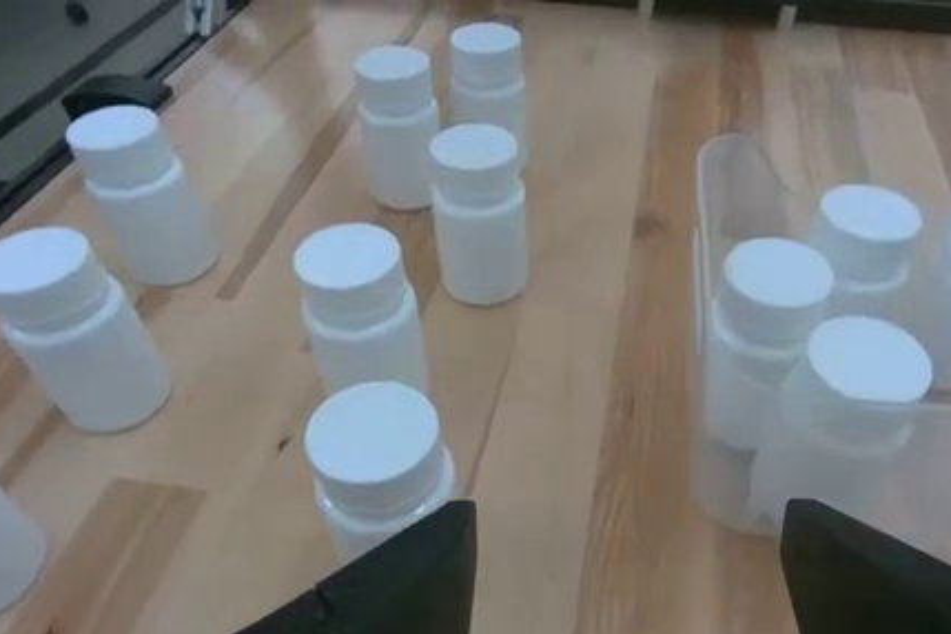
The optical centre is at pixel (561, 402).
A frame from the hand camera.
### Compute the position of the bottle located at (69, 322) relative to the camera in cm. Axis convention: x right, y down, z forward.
-16.5, -2.8, 24.2

